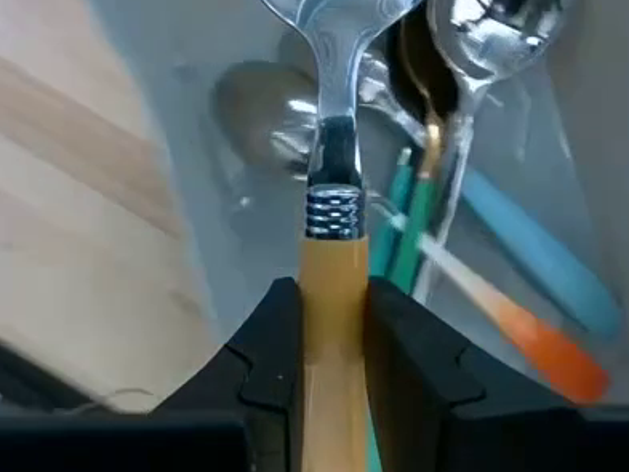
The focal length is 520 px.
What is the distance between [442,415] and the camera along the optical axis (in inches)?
2.44

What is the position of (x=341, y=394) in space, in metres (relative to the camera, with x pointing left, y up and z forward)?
(-0.005, -0.029, 0.096)

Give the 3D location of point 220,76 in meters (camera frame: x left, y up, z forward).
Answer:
(0.036, 0.060, 0.193)

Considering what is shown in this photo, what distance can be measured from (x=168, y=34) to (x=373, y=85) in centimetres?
8.2

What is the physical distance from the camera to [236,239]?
0.660 ft

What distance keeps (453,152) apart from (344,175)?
8.9 centimetres

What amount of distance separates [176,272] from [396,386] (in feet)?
0.465

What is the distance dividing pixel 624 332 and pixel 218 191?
15.6 centimetres

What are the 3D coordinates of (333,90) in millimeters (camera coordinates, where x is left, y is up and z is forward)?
(-3, 27, 97)

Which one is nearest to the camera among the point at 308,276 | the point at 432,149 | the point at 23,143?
the point at 308,276

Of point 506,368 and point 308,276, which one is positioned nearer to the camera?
point 506,368

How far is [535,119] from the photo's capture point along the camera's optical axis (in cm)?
19.1

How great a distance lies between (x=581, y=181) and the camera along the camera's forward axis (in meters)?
0.192

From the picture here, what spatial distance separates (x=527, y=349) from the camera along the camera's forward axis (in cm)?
18.5

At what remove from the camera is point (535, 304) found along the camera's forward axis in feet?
0.626

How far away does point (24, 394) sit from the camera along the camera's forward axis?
21.0 cm

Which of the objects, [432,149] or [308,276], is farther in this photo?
[432,149]

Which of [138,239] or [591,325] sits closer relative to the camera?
[591,325]

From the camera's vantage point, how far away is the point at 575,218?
0.192 meters

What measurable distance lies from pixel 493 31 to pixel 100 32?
0.465 ft

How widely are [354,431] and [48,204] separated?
16.1 cm

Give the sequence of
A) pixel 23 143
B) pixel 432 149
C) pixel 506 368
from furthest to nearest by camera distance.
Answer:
pixel 23 143, pixel 432 149, pixel 506 368

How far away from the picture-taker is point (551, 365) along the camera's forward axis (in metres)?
0.185
